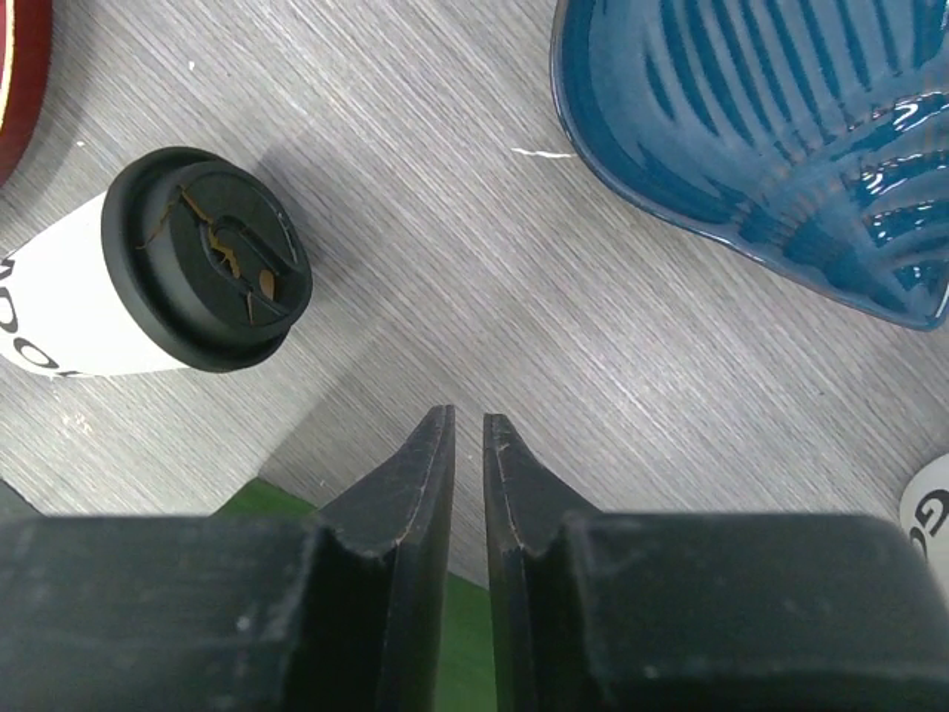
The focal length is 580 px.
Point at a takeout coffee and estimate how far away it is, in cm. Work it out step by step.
Pixel: (180, 270)
Edges: (151, 155), (157, 370)
Apparent size = sqrt((157 - 151)**2 + (370 - 155)**2) = 215 px
Real size ~ 7.8 cm
Depth = focal length * real size / apparent size = 580 * 7.8 / 215 = 21.0 cm
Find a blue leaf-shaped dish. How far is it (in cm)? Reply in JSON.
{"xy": [779, 126], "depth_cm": 20.3}
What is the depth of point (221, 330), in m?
0.209
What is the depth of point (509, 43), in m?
0.225
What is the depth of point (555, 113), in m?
0.231
